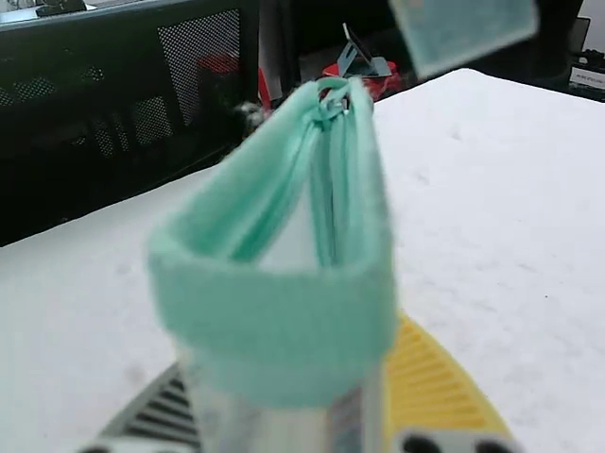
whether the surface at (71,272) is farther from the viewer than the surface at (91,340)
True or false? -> True.
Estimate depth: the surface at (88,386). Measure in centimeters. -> Maybe 29.6cm.
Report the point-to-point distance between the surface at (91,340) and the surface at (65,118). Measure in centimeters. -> It's about 31.7cm.
